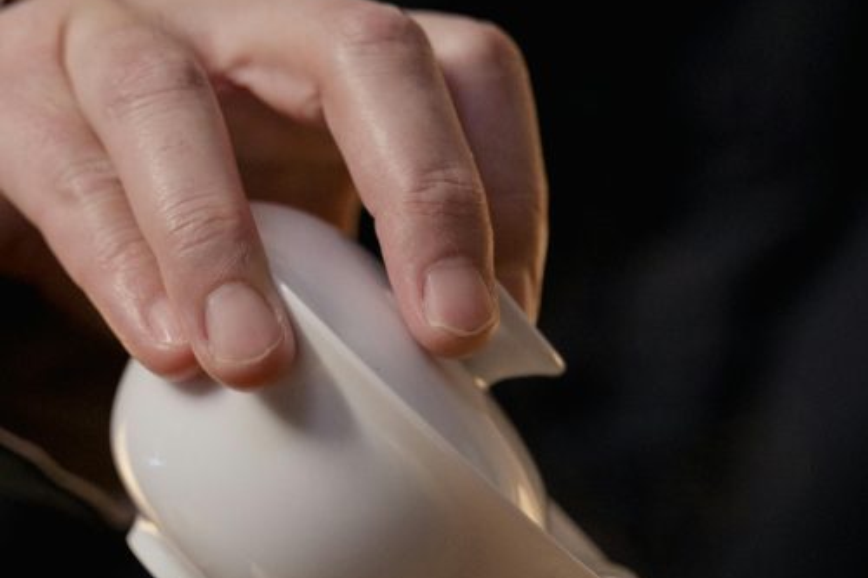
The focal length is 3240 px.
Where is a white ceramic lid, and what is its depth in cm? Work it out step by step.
Location: (401, 358)
Edges: (256, 209), (544, 493)
Apparent size = √((544 − 256)² + (493 − 209)²) = 404 px
Actual size ≈ 6.5 cm
Distance = focal length × actual size ÷ apparent size = 3240 × 6.5 ÷ 404 = 52.1 cm
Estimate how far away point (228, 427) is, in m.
0.512
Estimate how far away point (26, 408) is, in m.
0.689
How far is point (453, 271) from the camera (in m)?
0.529
